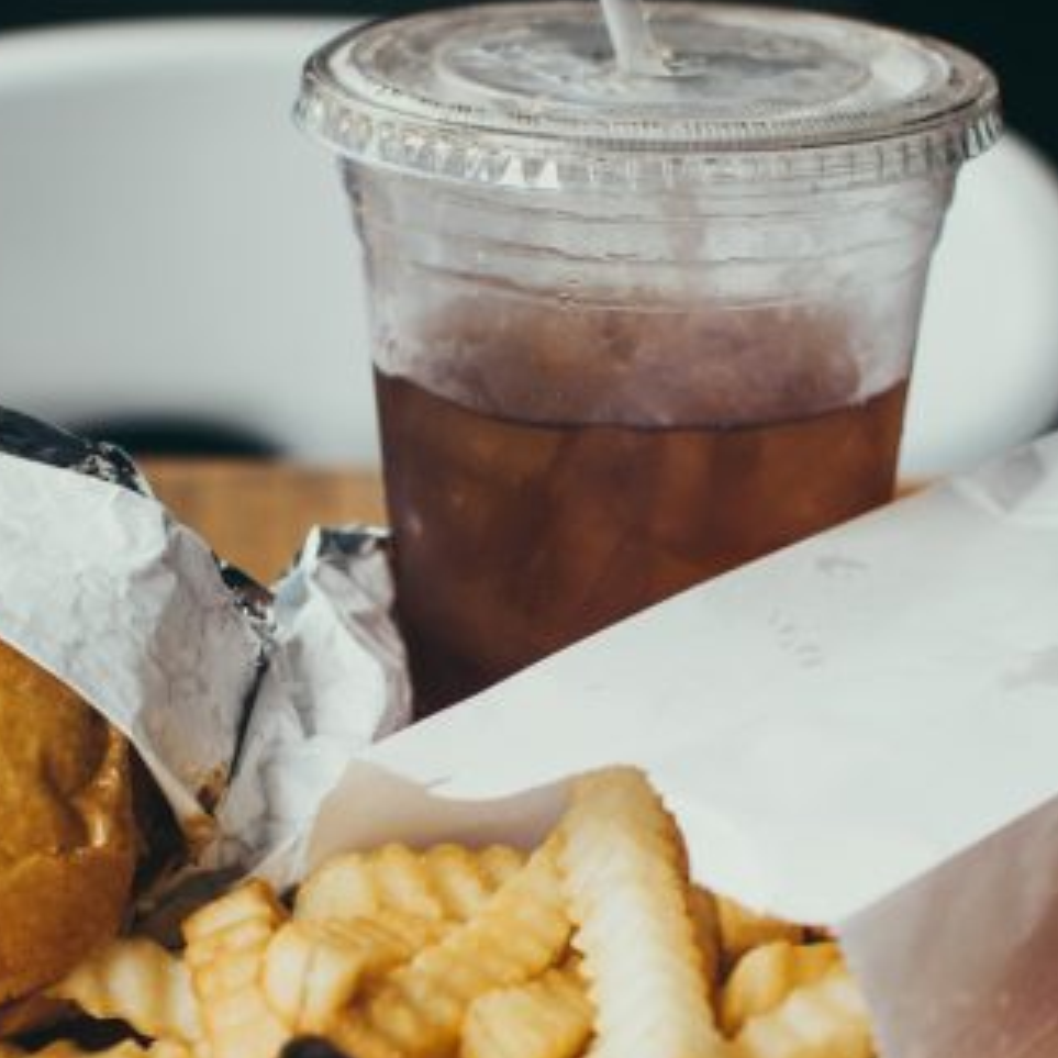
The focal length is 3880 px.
estimated width of the clear plastic cup at (634,298): 0.11 m
depth at the clear plastic cup at (634,298): 0.57 m
the aluminum foil wrapper at (24,578)–the clear plastic cup at (634,298) distance: 0.10 m
